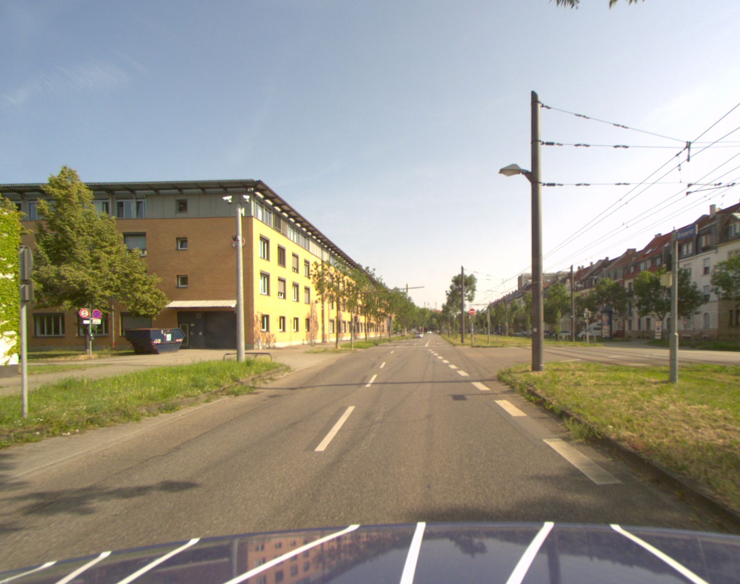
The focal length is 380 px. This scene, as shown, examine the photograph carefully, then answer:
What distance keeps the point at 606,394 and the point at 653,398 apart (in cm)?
91

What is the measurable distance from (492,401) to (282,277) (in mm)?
32392

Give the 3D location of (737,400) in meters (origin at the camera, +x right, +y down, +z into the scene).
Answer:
(7.44, 2.15, 6.49)

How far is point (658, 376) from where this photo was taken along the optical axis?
34.6ft

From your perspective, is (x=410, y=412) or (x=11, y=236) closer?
(x=410, y=412)

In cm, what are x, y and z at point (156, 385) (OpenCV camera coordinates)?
(-560, 256, 1074)

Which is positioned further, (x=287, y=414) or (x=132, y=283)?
(x=132, y=283)

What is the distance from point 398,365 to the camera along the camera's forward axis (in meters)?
18.4

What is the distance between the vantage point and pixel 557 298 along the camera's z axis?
43126 millimetres

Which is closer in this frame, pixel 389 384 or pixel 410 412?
pixel 410 412

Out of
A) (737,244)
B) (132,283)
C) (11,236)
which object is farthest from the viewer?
(737,244)

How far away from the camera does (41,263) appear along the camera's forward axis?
1062 inches

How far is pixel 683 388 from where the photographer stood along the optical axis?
314 inches

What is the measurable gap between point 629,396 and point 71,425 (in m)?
10.7

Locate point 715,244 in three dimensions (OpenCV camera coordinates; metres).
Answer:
(42.90, -6.11, 42.30)

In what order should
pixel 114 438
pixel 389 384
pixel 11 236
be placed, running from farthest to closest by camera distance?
pixel 11 236, pixel 389 384, pixel 114 438

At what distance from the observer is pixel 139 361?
2355 cm

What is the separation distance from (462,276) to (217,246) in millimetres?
25794

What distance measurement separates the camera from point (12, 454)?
19.9 feet

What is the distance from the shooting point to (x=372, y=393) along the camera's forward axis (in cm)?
1032

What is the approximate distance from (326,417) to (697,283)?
5882 cm

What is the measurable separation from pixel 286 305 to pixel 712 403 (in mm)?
36294

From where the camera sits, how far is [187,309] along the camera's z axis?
3388 cm
